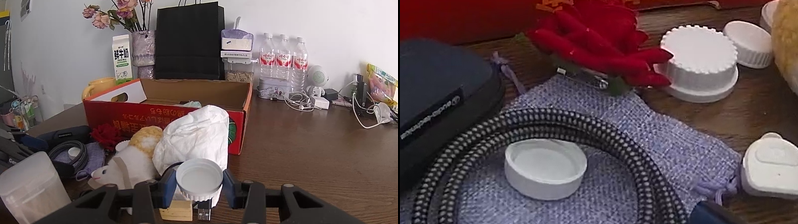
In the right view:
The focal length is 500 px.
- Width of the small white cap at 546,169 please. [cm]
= 2.9
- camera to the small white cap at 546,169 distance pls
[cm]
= 17.0
